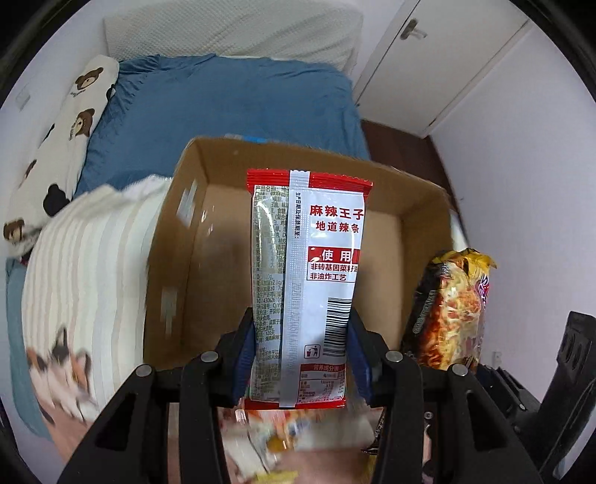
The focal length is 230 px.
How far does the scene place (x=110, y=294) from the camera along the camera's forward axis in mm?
224

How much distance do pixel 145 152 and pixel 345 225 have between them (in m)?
0.861

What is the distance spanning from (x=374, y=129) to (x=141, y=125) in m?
1.611

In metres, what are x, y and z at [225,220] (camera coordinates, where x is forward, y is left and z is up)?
(0.291, 0.097, 0.041)

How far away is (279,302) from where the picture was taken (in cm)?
10.9

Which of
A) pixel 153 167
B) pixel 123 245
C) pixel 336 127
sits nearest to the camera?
pixel 123 245

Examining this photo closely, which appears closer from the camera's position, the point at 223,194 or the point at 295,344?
the point at 295,344

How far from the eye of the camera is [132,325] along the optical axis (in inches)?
8.89

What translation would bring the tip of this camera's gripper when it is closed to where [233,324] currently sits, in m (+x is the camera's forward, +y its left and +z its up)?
(0.132, 0.080, -0.054)

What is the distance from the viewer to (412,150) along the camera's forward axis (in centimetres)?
162.0

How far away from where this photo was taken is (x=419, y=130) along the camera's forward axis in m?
1.653

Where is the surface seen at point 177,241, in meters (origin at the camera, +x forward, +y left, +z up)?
(0.217, 0.127, 0.010)

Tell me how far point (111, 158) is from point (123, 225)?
670 millimetres

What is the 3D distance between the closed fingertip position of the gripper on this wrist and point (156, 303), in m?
0.137

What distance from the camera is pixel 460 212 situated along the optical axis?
4.933 ft

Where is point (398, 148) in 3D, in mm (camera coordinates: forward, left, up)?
(1578, -796, 822)

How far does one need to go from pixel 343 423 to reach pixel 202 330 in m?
0.230

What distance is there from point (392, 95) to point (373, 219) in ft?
5.247

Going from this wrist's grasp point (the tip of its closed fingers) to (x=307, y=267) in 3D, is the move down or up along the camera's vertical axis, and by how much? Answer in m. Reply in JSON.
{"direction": "up", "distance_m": 0.027}

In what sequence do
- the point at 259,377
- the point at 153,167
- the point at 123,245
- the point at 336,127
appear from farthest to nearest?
the point at 336,127 > the point at 153,167 > the point at 123,245 > the point at 259,377

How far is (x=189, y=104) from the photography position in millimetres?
733

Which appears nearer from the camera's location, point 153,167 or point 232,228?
point 232,228

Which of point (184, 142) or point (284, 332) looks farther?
point (184, 142)

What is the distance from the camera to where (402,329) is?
303mm

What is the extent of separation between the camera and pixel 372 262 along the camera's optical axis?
0.318 meters

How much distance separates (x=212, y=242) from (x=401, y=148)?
1.805 metres

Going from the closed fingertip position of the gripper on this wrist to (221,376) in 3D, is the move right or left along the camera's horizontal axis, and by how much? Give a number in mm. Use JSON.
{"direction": "left", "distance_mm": 28}
